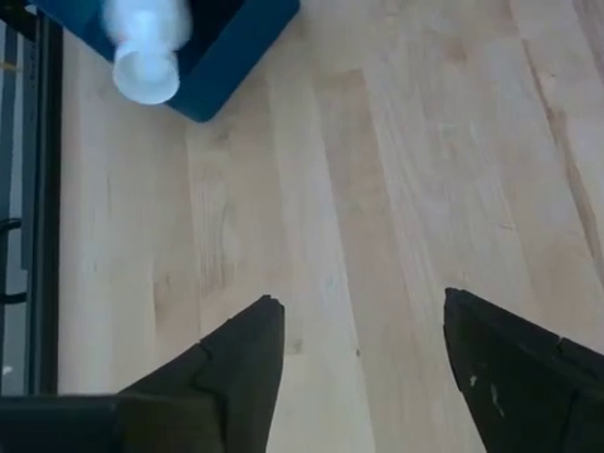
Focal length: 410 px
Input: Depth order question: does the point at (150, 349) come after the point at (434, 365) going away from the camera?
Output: Yes
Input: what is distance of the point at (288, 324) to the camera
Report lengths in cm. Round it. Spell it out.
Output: Thirty-five centimetres
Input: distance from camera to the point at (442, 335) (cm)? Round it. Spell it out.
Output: Thirty-one centimetres
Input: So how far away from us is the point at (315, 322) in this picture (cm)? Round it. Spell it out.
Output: Thirty-four centimetres
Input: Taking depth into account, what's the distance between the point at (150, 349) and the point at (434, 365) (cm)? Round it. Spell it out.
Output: Twenty-five centimetres
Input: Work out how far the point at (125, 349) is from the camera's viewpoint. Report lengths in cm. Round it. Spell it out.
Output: Thirty-nine centimetres
